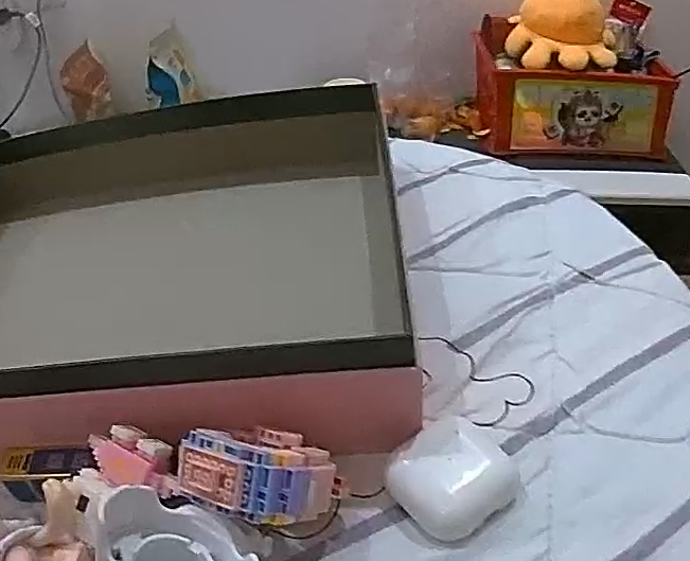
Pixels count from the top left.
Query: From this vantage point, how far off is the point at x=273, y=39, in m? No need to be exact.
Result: The depth is 1.19 metres.
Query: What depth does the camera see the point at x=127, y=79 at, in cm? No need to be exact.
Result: I'd estimate 123 centimetres.
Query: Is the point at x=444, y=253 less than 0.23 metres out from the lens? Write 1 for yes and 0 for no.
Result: 0
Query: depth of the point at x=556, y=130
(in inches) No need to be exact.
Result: About 41 inches.
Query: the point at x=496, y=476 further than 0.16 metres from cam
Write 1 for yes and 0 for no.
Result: 1
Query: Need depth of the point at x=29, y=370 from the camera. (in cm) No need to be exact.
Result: Approximately 23 centimetres.
